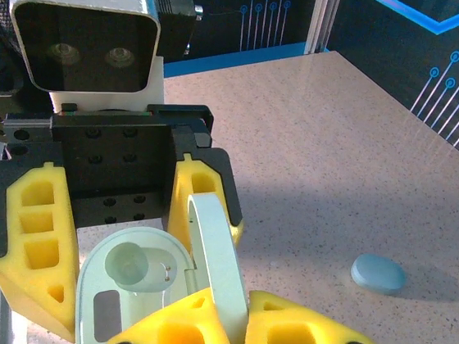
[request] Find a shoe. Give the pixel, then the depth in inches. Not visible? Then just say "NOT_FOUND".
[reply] NOT_FOUND
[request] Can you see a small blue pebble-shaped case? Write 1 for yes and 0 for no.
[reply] 1
